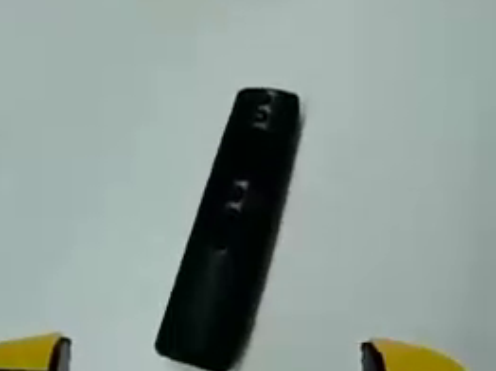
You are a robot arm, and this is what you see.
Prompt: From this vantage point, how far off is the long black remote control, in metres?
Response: 0.18

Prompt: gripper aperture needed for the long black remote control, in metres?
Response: 0.04

